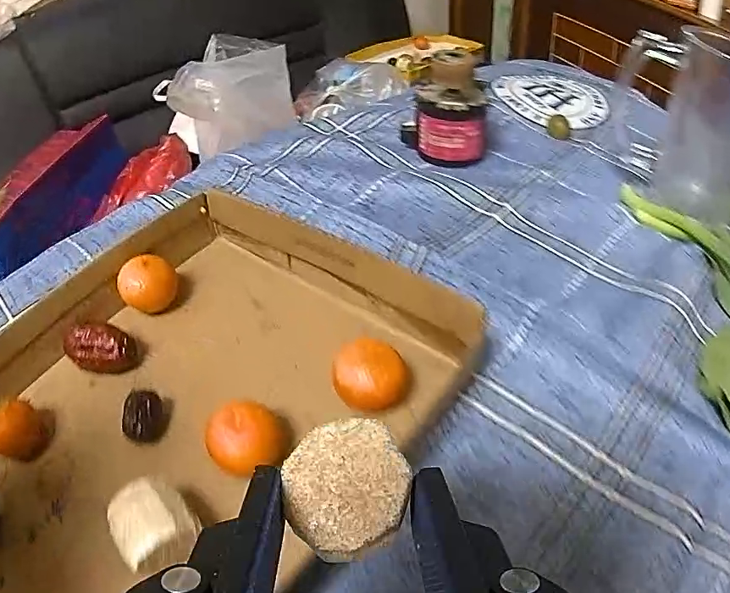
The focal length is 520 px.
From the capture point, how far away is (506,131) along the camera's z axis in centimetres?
44.8

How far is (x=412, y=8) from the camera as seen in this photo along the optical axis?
4.596 ft

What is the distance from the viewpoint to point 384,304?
276 millimetres

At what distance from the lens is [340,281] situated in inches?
11.47

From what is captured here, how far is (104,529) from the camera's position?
0.194 meters

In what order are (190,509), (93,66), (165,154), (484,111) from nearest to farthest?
(190,509)
(484,111)
(165,154)
(93,66)

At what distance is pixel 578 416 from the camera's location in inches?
9.32

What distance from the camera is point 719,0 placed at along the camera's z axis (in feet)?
2.151

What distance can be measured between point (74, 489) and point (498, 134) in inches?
16.64

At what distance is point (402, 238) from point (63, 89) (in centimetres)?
93.8

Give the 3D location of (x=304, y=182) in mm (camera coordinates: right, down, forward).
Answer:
(-44, -85, 381)

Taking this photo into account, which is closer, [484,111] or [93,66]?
[484,111]

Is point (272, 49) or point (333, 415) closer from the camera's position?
point (333, 415)

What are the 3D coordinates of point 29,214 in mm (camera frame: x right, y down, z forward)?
(-473, -127, 623)

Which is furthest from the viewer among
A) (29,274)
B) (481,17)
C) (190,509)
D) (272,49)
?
(481,17)

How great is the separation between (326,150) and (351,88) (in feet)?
2.016

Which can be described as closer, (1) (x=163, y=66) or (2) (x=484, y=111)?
(2) (x=484, y=111)

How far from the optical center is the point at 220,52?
81.3 cm

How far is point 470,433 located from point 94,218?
67.5cm

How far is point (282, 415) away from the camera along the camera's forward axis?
24.0 centimetres

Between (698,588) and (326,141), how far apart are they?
0.397 m

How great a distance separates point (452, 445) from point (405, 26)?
4.260 ft

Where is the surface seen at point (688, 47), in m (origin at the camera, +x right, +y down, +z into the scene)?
(0.223, -0.177, 0.279)
